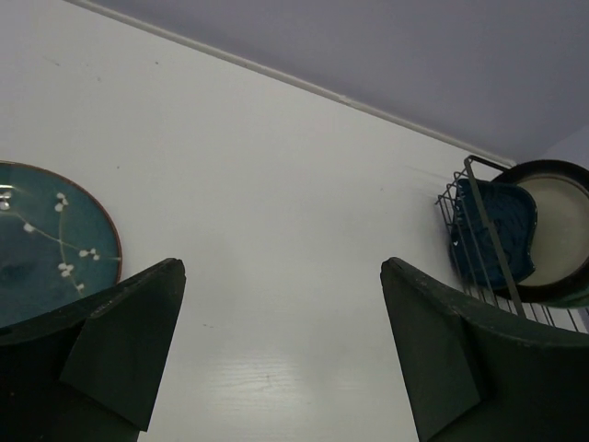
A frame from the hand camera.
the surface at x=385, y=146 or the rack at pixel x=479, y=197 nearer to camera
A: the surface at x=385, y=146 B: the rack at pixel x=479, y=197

B

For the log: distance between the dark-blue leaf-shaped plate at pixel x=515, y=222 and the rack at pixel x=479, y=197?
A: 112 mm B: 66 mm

B

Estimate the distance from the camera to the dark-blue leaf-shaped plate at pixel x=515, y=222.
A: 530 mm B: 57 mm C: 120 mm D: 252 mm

A

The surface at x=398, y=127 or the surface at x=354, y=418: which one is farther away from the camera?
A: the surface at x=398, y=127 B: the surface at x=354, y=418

A

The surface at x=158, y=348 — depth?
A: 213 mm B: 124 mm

B

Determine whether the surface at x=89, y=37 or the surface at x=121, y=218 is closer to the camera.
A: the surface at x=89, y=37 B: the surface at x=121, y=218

B

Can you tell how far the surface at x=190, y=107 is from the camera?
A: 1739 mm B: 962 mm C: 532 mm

C

